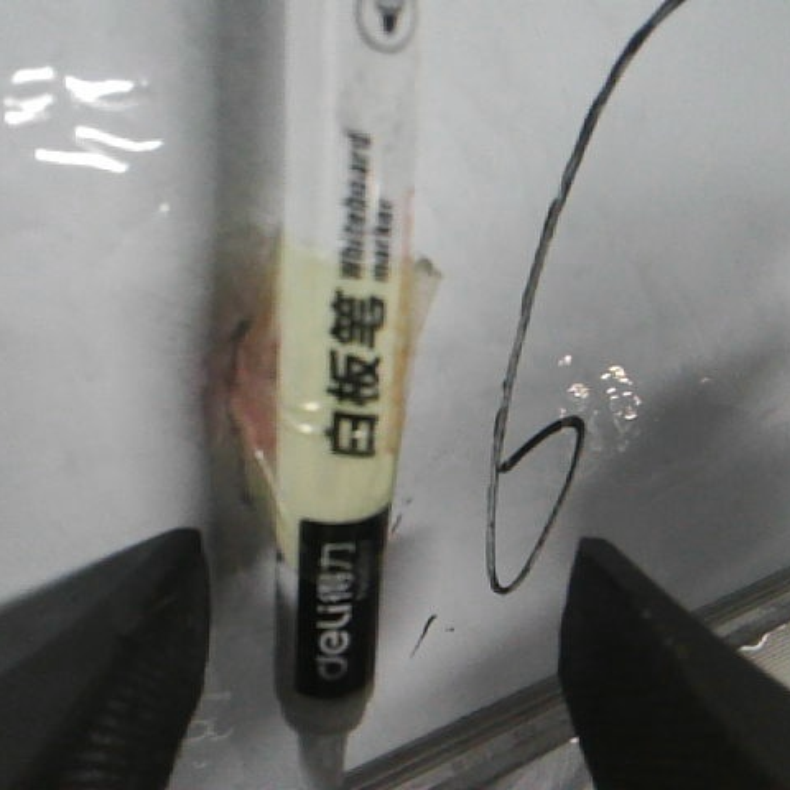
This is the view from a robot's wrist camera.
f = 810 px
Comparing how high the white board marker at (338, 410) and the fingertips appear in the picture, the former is higher.
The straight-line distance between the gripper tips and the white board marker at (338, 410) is 3.0 centimetres.
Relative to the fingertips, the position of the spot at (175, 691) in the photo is lower.
